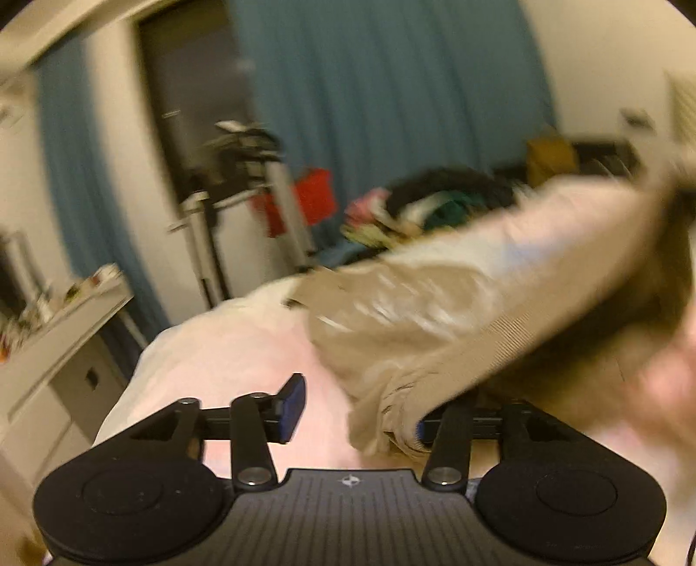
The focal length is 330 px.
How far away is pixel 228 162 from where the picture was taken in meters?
1.619

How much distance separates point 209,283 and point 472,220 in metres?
1.184

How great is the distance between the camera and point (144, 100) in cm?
130.7

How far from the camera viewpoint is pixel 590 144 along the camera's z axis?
1.218 metres

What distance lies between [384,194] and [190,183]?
1154 mm

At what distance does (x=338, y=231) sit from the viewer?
1.607m

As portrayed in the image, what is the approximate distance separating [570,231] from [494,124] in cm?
141.5

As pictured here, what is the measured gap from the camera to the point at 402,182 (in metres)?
1.254

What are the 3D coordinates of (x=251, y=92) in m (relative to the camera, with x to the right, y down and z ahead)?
(-0.561, -1.184, 1.469)

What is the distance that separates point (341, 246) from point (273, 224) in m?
0.372

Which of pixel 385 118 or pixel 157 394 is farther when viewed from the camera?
pixel 385 118

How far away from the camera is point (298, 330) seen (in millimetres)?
469

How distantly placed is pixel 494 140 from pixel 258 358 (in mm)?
1805

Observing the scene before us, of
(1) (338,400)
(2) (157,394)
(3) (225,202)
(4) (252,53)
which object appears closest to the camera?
(1) (338,400)

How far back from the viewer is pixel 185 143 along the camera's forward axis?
1.543 metres

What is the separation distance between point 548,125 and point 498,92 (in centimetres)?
43.6

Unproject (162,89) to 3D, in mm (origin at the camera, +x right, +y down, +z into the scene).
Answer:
(-1134, -1281, 1365)

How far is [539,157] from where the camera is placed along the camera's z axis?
140.2 cm

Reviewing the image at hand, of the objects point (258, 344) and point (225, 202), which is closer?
point (258, 344)

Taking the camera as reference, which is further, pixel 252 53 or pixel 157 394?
pixel 252 53

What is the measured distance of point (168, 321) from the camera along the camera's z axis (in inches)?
68.44

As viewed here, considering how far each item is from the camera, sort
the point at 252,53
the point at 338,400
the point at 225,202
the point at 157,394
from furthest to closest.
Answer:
1. the point at 225,202
2. the point at 252,53
3. the point at 157,394
4. the point at 338,400

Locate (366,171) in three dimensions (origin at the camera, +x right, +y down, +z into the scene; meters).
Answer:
(0.079, -0.682, 1.576)
